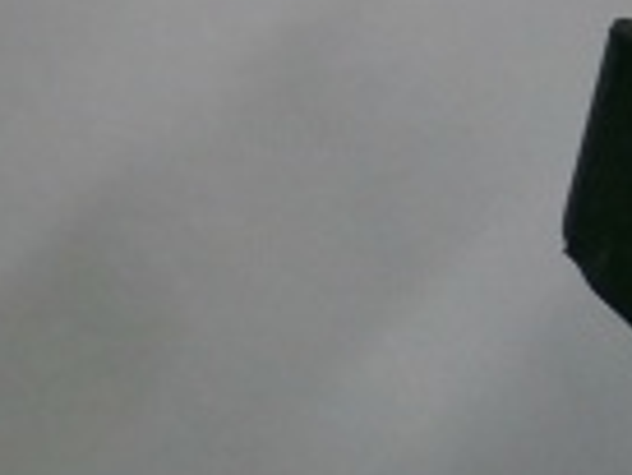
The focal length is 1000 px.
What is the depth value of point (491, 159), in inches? 6.4
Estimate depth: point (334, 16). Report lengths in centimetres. 16.4
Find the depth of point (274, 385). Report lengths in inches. 5.8
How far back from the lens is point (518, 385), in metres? 0.154
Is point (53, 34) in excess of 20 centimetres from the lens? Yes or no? no
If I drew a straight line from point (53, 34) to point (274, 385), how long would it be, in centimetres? 6.5
